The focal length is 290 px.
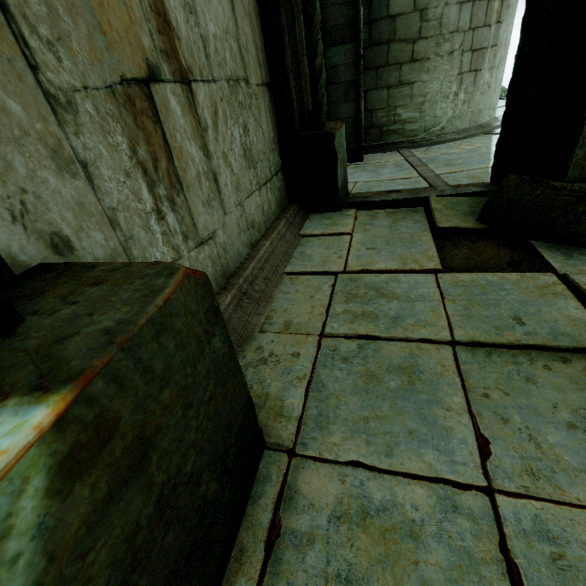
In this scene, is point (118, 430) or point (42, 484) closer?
point (42, 484)

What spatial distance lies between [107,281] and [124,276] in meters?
0.05

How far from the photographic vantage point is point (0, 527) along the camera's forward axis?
0.42m

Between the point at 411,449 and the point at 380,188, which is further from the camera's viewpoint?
the point at 380,188

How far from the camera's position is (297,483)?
1.27 m

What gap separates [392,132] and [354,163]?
1452 millimetres

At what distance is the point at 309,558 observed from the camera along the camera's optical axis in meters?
1.06

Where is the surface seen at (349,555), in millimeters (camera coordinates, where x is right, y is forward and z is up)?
(202, 1051, -941)

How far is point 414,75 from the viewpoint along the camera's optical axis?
6344 mm

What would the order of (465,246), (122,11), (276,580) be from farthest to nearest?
1. (465,246)
2. (122,11)
3. (276,580)

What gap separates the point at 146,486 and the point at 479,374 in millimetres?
1618

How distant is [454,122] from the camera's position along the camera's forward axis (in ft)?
22.8

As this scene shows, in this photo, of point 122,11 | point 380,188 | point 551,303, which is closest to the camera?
point 122,11

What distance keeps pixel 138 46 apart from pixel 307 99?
7.52ft

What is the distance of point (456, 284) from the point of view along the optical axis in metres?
2.21

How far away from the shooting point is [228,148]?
93.8 inches

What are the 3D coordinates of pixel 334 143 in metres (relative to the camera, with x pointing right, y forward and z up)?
(0.48, 3.37, 1.72)

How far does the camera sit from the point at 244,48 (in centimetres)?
263

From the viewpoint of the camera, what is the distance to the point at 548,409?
1369 millimetres

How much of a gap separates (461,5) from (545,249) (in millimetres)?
6340

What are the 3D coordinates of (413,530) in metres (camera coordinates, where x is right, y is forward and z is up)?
(0.44, 1.08, -0.88)

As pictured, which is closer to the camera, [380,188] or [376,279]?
[376,279]

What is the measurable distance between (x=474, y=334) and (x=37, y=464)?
1992 millimetres
